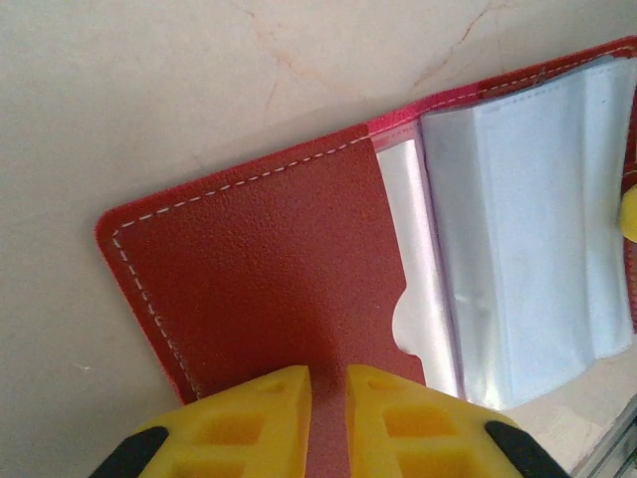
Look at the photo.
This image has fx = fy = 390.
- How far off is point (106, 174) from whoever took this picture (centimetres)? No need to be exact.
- 7 centimetres
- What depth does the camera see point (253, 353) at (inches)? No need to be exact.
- 3 inches
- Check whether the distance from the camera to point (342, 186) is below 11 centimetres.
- yep
